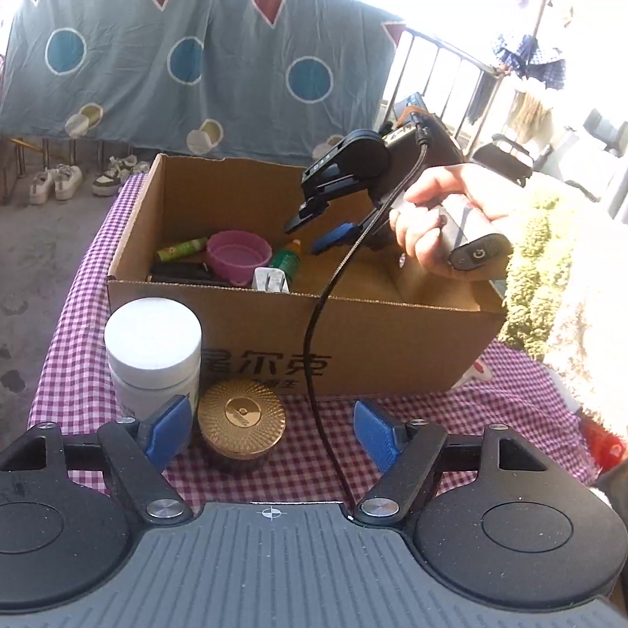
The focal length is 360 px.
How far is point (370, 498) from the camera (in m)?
0.065
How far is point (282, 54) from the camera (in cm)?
116.6
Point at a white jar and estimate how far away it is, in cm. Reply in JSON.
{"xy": [154, 355], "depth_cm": 16.0}
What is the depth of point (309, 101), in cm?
132.0
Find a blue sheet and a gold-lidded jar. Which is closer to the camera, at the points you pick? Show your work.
Blue sheet: at (185, 73), depth ≈ 115.9 cm
Gold-lidded jar: at (241, 418), depth ≈ 21.3 cm
Comparison: 21.3 < 115.9
Closer: gold-lidded jar
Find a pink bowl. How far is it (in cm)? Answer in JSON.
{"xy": [238, 254], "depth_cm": 38.1}
